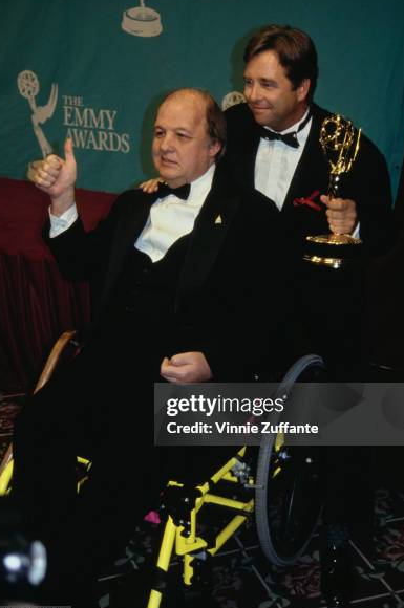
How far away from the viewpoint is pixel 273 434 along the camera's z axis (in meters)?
2.02

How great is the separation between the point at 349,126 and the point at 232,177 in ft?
1.52

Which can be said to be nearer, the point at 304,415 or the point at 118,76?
the point at 304,415

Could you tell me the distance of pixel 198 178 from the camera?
2.32 m

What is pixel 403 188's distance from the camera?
10.7 feet

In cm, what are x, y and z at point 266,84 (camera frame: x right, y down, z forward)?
(24, -81, 249)

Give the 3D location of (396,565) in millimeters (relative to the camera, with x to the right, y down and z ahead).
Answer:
(712, 961, 2473)

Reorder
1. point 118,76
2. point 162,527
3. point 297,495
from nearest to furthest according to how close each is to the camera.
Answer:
point 162,527 < point 297,495 < point 118,76

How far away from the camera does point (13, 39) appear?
3694 millimetres

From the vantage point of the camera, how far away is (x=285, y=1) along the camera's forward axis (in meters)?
3.25

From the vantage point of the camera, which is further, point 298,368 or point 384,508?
point 384,508

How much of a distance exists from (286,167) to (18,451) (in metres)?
1.48

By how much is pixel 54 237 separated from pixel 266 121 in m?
0.92

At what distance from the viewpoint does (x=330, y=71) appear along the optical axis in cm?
325

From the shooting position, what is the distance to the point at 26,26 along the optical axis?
367 cm

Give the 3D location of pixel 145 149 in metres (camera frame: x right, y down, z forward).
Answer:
(-0.31, -0.85, 3.71)

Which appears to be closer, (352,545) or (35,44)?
(352,545)

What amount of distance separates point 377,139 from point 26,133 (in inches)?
76.0

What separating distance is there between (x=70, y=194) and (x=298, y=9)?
1692mm

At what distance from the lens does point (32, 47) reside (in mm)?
3702

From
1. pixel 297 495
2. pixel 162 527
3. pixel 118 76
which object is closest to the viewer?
pixel 162 527

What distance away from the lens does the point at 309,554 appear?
256 cm

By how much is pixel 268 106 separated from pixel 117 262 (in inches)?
32.5
